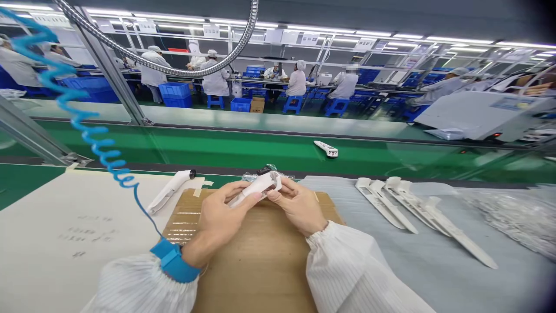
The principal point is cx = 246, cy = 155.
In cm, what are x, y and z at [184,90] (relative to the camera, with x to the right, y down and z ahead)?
(-137.7, -191.4, 302.6)

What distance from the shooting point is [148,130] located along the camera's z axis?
0.715m

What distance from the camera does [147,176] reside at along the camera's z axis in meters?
0.360

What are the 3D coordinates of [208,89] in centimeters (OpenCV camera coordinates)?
(-83.3, -191.7, 299.6)

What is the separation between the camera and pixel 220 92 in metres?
3.039

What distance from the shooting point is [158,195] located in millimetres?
288

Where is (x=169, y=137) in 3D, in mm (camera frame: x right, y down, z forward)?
(-436, -128, 769)

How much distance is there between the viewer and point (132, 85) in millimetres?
4088

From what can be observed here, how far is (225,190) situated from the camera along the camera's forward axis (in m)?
0.238

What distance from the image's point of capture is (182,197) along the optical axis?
0.316 metres

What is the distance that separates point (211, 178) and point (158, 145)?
2.073ft

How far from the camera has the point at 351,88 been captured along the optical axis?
2.964 m

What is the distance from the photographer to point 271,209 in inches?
11.79
